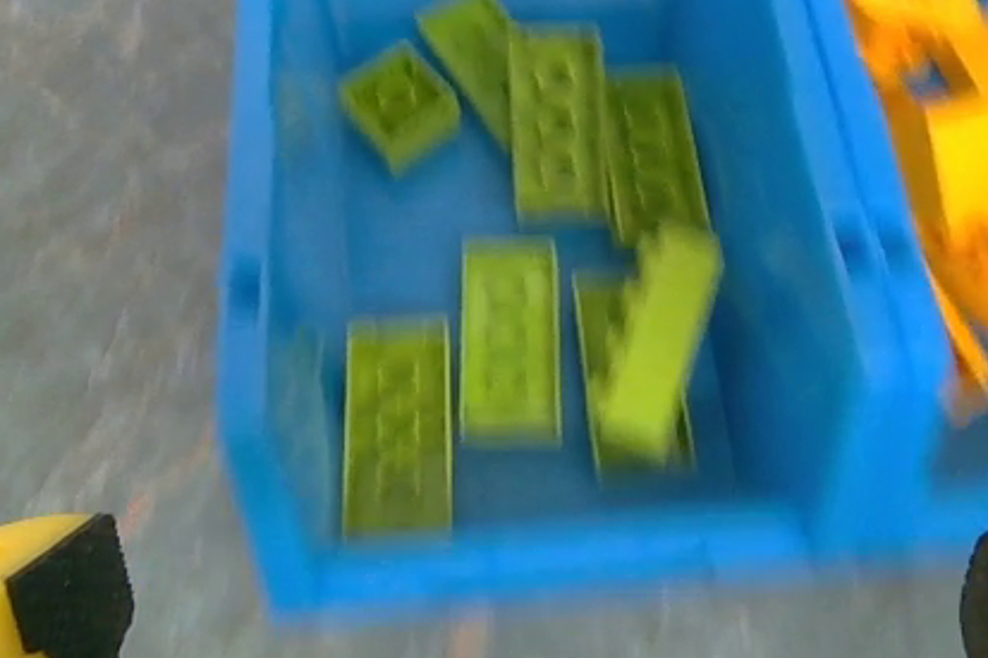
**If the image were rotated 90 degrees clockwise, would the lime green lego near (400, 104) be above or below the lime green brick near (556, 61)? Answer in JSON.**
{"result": "above"}

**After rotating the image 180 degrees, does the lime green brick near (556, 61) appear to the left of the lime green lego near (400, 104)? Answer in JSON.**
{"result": "yes"}

